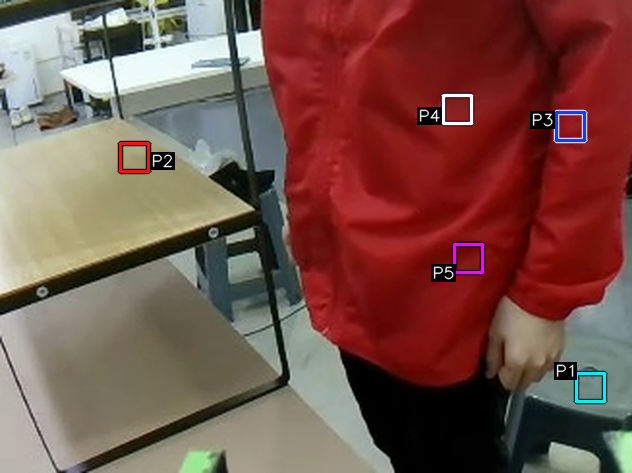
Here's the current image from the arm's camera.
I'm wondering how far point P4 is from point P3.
Roughly 10.8 cm.
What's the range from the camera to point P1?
117.0 cm, roughly.
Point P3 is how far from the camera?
54.4 cm from the camera.
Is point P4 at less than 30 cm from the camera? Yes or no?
No.
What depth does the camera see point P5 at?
I'd say 64.4 cm.
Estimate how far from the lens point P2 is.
Its depth is about 66.4 cm.
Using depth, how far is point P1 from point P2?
Looks like 91.1 cm.
